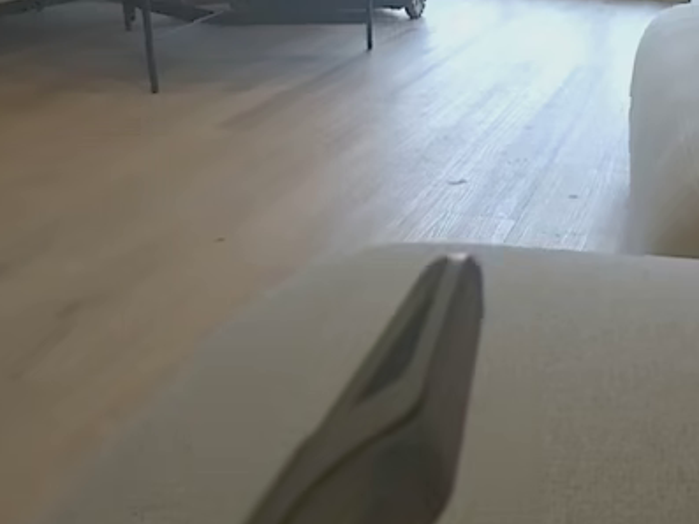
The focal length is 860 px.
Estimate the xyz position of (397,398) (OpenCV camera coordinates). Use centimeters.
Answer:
(0.5, 1.3, 8.4)

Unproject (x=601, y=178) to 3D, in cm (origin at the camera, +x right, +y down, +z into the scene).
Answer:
(50.0, -17.0, 171.8)

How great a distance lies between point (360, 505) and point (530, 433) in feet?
1.029

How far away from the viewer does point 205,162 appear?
6.059ft

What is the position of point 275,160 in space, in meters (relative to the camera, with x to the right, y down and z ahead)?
(-0.138, -0.205, 1.856)

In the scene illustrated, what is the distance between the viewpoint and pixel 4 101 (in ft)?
7.271

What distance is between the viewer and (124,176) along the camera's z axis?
178.9cm

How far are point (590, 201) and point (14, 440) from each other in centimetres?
97.8

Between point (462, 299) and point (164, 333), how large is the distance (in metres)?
1.216

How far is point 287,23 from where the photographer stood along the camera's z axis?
3.015m

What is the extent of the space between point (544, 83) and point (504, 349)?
2083mm

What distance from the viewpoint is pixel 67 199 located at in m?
1.706

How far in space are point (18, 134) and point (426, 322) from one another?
2.045 m

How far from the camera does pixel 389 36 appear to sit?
114.55 inches

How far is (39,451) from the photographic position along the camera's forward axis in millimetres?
1094

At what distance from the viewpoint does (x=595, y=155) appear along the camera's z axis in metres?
1.838

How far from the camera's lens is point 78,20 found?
3012 mm
